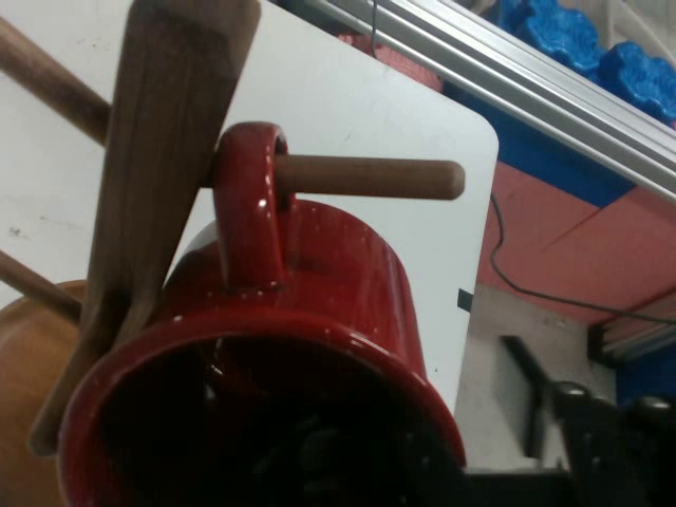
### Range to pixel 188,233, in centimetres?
45.0 centimetres

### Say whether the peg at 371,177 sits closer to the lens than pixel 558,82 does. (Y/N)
Y

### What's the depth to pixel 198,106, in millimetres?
128 millimetres

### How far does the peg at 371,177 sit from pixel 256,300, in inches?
1.5 inches

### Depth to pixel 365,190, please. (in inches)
5.8 inches

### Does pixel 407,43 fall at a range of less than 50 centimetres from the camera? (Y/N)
N

